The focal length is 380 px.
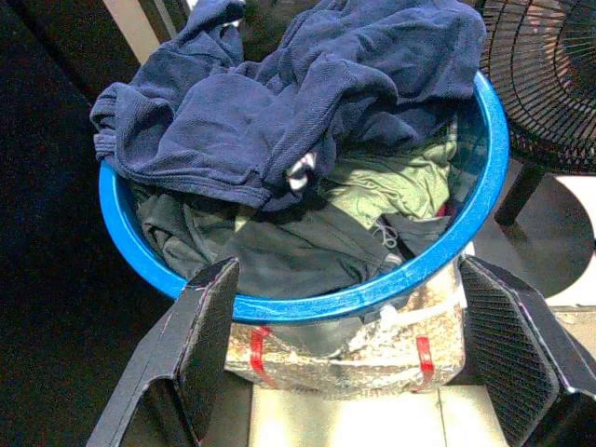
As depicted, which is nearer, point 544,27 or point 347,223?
point 347,223

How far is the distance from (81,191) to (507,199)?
0.735 m

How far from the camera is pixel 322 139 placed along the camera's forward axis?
0.792 ft

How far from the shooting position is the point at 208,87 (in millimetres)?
297

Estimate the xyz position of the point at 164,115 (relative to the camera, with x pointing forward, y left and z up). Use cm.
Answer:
(28.1, 10.2, 8.0)

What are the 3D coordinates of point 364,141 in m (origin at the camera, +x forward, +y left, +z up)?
(0.307, -0.050, 0.066)

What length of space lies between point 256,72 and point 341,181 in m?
0.125

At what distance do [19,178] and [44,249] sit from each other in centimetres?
5.3

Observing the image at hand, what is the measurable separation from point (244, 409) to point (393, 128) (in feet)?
1.944

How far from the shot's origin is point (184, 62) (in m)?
0.316

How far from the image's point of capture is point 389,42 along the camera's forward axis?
281 mm

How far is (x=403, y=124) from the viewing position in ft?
0.979

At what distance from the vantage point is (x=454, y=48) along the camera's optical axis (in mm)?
284

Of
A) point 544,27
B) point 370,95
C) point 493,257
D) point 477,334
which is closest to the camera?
point 477,334

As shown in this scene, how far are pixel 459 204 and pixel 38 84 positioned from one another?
34.0 centimetres

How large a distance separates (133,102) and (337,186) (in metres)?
0.178

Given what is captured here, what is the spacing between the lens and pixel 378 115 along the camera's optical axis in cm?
29.0

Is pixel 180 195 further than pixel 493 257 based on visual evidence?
No

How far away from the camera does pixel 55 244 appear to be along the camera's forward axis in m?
0.286

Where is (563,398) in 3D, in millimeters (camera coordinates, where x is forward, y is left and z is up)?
(65, -45, -30)

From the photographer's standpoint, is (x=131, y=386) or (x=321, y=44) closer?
(x=131, y=386)

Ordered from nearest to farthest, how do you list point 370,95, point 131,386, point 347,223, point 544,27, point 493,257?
point 131,386 → point 370,95 → point 347,223 → point 544,27 → point 493,257

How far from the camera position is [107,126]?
0.996ft
